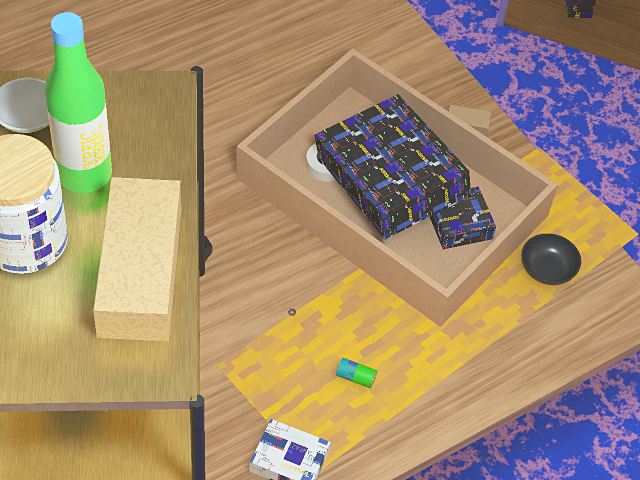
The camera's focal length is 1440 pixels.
(1) What depth would a depth sensor at the camera report for the spot at (153,117)? Give it in m.
Solution: It's roughly 1.63 m from the lens.
(2) How far into the scene is the bowl near (23,105), counting from the camera? Give it in m.
Solution: Roughly 1.62 m.
(3) Which lies at the greater depth: the box near (289,454) or the bottle near (77,110)?
Solution: Farther: the box
(4) Looking at this photo, what's the depth of the spot at (44,131)? Give it in m.
Solution: That's 1.61 m.
